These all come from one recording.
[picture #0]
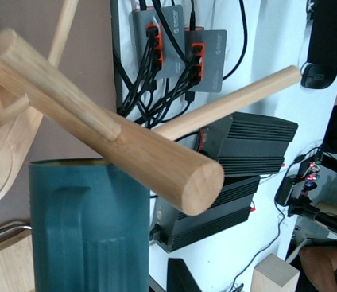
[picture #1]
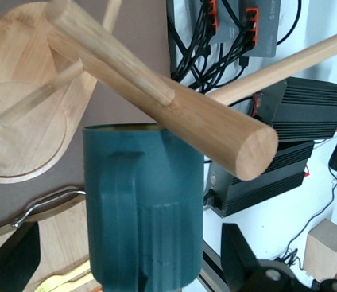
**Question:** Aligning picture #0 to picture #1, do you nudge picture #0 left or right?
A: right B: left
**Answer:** A: right

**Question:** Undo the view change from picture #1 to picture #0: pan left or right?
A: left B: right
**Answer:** A: left

